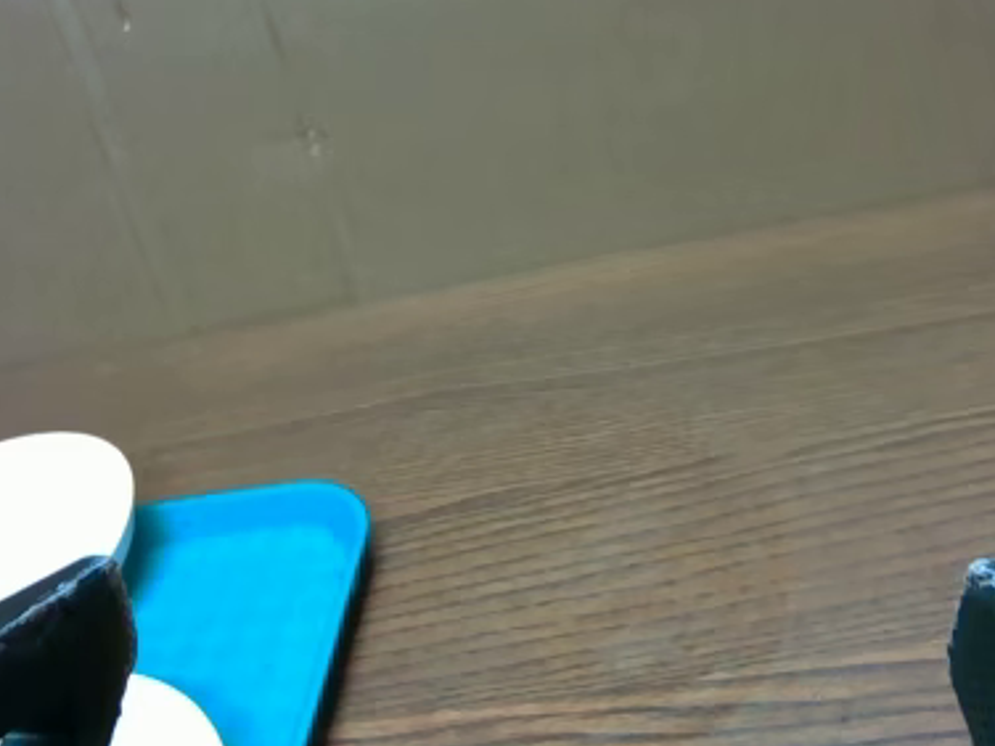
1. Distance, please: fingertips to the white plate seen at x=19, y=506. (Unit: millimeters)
449 millimeters
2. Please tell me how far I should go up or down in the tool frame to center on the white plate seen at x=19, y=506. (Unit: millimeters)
down by 216 millimeters
